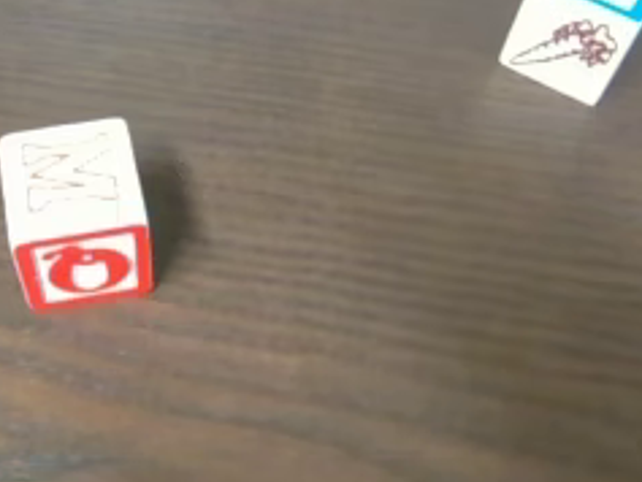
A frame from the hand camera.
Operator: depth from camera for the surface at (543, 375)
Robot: 212 millimeters
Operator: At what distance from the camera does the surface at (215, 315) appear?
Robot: 209 millimeters
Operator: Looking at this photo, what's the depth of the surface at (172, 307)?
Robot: 209 millimeters
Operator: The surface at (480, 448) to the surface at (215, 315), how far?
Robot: 68 millimeters
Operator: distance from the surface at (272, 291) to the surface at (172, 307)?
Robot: 25 millimeters
